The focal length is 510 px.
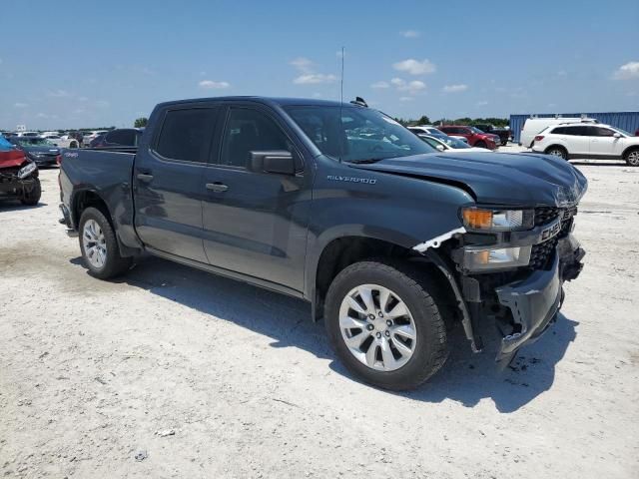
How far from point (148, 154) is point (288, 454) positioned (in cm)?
329

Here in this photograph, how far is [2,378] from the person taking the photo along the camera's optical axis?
3510 mm

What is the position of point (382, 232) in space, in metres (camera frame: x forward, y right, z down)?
(3.16, 0.39, -0.05)

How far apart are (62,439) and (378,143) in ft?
9.82

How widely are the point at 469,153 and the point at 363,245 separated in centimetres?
118

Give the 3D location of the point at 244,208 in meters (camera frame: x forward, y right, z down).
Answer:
(3.98, -0.59, -0.25)

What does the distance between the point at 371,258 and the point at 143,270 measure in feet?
12.2

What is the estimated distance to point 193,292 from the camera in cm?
530

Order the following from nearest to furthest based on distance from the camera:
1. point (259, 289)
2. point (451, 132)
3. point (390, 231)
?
point (390, 231) → point (259, 289) → point (451, 132)

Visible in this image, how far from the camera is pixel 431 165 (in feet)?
11.2

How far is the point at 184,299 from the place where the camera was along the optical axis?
5.10 meters

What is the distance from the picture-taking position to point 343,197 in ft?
11.1

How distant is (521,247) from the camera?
298 centimetres

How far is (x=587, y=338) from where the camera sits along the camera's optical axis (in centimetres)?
407

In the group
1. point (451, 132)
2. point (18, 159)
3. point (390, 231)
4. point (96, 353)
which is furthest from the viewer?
point (451, 132)

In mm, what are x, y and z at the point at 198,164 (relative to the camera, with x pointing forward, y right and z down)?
(4391, -1046, -650)

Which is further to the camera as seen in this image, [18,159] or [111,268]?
[18,159]

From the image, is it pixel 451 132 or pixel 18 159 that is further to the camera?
pixel 451 132

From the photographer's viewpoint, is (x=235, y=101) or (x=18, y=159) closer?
(x=235, y=101)

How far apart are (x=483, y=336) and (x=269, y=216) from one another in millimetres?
2029

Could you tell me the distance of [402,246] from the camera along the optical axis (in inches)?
125

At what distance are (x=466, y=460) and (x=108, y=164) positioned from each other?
14.5 ft

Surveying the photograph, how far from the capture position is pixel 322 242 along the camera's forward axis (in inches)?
137
